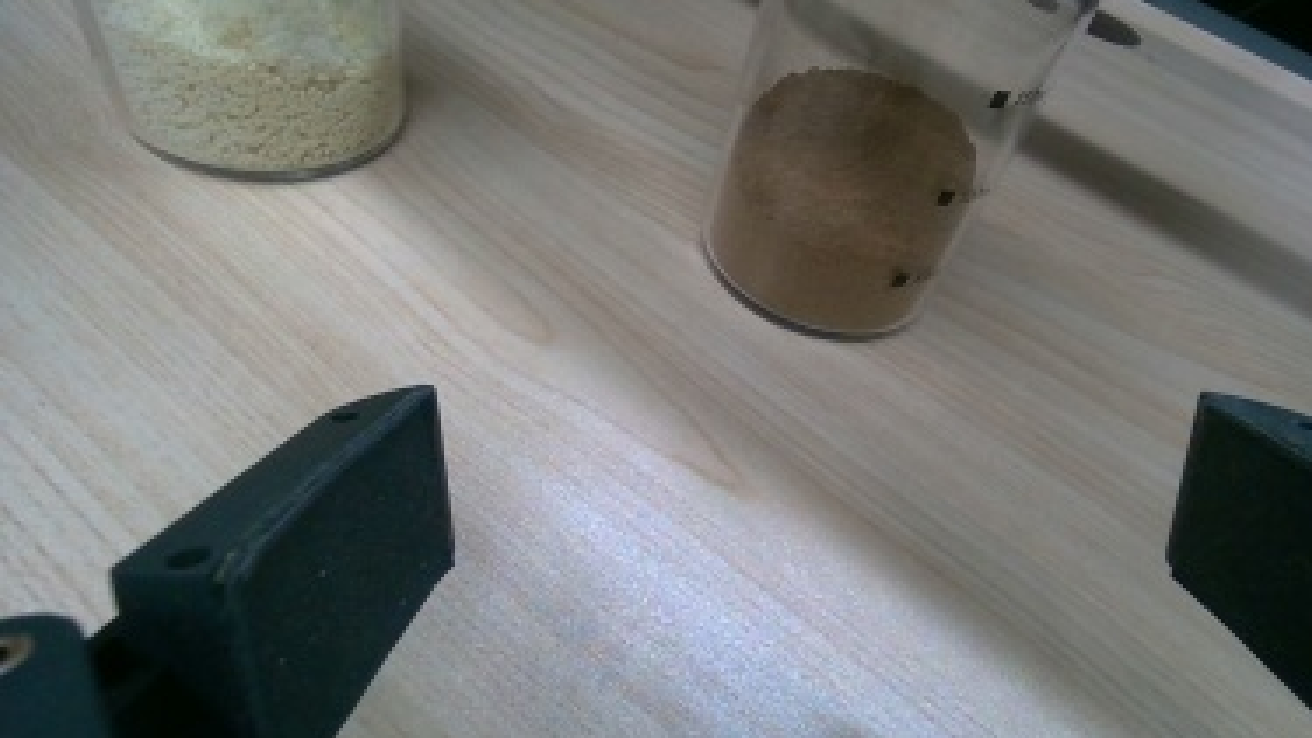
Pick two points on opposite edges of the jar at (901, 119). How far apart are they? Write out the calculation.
Actual size ≈ 5.5 cm
Edges: (744, 77), (1011, 149)
Size in pixels = √((1011 − 744)² + (149 − 77)²) = 277 px
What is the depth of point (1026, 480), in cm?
15.9
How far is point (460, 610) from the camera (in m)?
0.112
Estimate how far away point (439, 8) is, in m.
0.231
